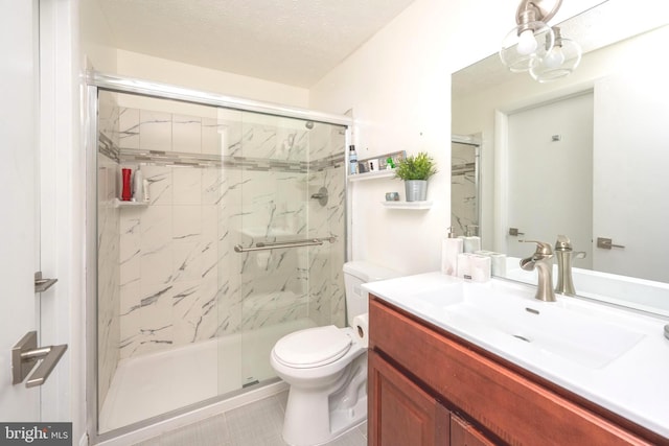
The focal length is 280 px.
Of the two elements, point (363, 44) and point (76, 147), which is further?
point (363, 44)

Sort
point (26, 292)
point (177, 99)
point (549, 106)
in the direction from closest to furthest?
1. point (26, 292)
2. point (549, 106)
3. point (177, 99)

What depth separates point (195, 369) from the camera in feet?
6.66

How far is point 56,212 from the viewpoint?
111 cm

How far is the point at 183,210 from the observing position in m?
2.26

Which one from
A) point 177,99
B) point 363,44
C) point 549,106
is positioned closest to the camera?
point 549,106

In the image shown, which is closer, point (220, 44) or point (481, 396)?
point (481, 396)

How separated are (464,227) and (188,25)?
6.71 feet

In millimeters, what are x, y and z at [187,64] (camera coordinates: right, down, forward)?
(-1202, -1300, 2275)

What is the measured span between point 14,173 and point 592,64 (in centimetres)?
162

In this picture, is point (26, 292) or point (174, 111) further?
point (174, 111)

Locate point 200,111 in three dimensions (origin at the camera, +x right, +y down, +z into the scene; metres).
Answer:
(-1.10, -0.92, 2.29)

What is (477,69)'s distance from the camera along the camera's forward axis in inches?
49.7

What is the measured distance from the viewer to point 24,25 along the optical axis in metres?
0.61

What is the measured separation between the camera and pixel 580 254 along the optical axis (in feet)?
3.20

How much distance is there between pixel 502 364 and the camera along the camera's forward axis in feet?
2.16

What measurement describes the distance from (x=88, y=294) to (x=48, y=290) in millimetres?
260

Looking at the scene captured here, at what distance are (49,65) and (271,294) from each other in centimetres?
161

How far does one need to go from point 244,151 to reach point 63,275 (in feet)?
3.72

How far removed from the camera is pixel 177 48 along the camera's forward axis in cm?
203

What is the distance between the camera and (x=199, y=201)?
7.59 ft

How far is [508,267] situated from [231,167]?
1697mm

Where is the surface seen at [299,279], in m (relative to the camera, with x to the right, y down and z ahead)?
(-0.27, 0.44, 2.14)
